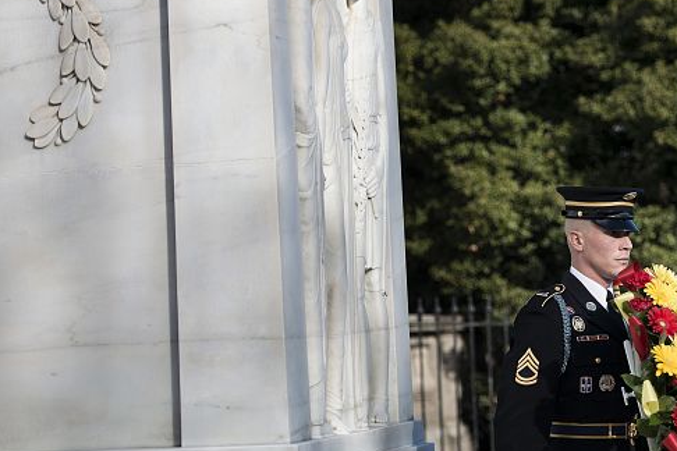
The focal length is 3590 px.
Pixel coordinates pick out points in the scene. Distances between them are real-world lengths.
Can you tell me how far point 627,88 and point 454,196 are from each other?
3.11 metres

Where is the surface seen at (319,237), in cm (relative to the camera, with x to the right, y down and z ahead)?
(-6, 4, 1083)

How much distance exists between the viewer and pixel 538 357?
10.9 meters

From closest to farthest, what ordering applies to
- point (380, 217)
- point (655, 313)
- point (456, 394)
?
1. point (655, 313)
2. point (380, 217)
3. point (456, 394)

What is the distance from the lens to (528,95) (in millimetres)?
39866

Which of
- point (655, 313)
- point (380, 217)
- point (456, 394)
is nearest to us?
point (655, 313)

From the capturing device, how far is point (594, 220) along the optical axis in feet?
36.7

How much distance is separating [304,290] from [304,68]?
2.27 feet

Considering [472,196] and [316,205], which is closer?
[316,205]

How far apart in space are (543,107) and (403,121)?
1668mm

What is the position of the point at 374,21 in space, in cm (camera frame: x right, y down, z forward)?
(12, -69, 1222)

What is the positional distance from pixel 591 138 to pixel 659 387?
2863 centimetres

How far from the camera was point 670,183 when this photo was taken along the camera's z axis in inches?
1511

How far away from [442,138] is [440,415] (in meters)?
10.8

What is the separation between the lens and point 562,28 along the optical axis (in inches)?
1582

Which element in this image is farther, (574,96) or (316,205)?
(574,96)

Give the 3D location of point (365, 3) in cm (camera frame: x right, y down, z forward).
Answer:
(9, -75, 1212)

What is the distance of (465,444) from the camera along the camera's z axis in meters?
41.0

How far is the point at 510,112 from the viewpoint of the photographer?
38961 mm

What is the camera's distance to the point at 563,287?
11.1 metres

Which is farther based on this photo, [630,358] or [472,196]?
[472,196]

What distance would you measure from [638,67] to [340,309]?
26562 mm

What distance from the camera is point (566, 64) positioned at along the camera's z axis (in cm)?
3939
